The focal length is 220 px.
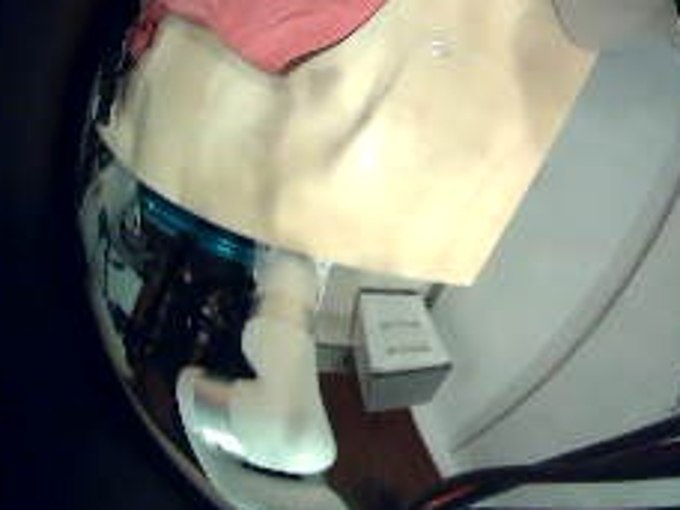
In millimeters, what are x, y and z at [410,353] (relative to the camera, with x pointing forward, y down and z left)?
(1063, 481, -285)

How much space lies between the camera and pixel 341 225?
0.35m

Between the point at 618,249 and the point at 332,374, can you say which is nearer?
the point at 618,249

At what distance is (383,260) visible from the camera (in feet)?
1.28

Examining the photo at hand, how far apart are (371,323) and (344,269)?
1.029ft

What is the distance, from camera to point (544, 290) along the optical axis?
22.99 inches

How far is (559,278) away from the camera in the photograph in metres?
0.52

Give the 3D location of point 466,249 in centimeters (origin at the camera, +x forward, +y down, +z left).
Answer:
(37.2, -0.3, -22.4)

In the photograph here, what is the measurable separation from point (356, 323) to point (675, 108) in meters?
1.79

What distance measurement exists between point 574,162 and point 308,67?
88.8 cm

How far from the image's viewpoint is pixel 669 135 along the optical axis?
0.06 m

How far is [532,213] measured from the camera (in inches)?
25.38

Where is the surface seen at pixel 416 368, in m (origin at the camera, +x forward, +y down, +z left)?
(1.000, 0.533, -0.287)

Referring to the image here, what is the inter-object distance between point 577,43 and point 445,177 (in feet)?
1.16

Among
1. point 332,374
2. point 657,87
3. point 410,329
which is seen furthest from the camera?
point 332,374

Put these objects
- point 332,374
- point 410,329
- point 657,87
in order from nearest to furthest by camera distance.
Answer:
point 657,87 → point 410,329 → point 332,374

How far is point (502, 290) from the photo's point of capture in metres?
0.79

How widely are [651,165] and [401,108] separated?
0.77m

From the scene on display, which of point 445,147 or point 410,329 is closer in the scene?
point 445,147

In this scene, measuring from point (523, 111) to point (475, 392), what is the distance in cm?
118.9

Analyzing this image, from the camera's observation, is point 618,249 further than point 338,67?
Yes

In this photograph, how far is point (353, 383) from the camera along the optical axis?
1615mm

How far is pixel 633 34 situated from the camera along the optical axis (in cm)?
0.6
